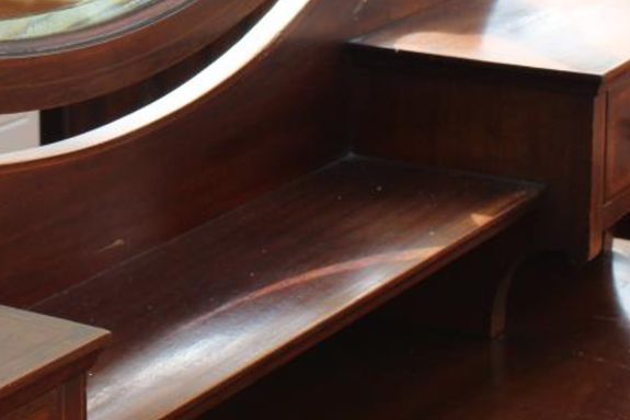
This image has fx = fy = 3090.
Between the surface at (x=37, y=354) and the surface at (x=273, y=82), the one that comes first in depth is the surface at (x=37, y=354).
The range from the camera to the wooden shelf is 5.7 feet.
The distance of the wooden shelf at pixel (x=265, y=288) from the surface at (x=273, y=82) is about 0.6 feet.
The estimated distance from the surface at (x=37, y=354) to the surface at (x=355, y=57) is 1.9 feet.
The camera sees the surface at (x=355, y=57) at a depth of 6.5 feet.
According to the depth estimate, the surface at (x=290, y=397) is 6.2 feet from the camera.
